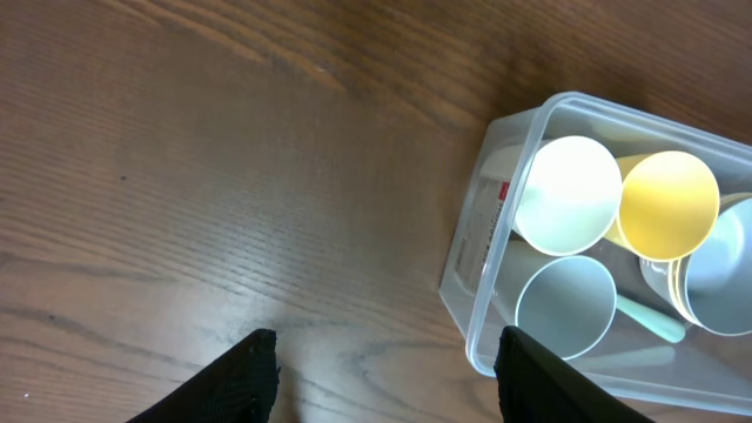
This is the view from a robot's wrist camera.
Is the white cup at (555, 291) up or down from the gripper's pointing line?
Down.

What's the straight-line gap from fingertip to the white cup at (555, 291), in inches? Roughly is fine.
9in.

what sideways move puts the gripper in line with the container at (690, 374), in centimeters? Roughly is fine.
Right by 29cm.

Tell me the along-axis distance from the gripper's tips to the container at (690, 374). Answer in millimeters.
175mm.

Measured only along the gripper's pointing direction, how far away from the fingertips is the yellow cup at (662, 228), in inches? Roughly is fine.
7in.

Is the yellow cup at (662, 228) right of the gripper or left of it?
Right.

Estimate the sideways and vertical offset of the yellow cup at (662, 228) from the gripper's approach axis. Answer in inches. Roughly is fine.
Right by 8in, then down by 2in.

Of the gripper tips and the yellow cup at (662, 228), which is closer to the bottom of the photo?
The gripper tips.

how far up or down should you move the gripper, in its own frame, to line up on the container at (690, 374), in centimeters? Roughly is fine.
Down by 21cm.

